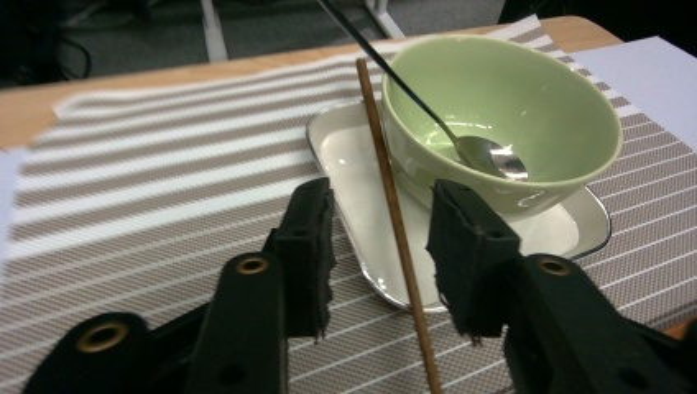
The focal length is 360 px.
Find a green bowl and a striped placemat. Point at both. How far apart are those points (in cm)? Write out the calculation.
Green bowl: at (507, 94), depth ≈ 22.6 cm
Striped placemat: at (163, 173), depth ≈ 22.2 cm
Offset across the image ≈ 22.3 cm
Depth offset = 22.6 − 22.2 = 0.4 cm
Distance = √(offset across the image² + depth offset²) = √(22.3² + 0.4²) = 22.3 cm
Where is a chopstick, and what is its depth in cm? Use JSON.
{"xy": [367, 86], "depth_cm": 24.1}
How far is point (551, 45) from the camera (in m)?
0.354
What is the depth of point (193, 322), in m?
0.068
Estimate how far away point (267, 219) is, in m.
0.207
